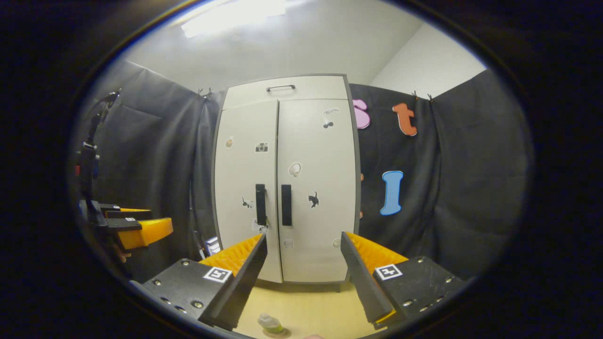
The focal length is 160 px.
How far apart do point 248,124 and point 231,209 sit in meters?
0.356

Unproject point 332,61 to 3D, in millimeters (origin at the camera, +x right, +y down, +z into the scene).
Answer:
(434, -1799, 1558)

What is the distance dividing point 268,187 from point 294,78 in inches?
20.34

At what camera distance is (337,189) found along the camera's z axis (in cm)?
46.1

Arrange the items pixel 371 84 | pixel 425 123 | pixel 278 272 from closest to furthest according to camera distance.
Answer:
pixel 278 272
pixel 425 123
pixel 371 84

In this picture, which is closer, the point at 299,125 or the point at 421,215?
the point at 299,125

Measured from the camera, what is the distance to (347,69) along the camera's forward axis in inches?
67.49

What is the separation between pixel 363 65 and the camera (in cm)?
156.3

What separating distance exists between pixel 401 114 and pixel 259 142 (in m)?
0.963

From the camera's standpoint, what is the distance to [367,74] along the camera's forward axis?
1.764m

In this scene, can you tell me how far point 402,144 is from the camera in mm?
814

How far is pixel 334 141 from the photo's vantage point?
0.472m

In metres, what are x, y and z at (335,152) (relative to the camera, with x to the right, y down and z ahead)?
(0.105, -0.074, 0.470)

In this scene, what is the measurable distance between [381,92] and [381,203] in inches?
34.50

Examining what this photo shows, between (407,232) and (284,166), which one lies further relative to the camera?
(407,232)

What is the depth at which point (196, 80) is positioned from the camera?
1479mm

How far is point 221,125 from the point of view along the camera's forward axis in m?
0.517
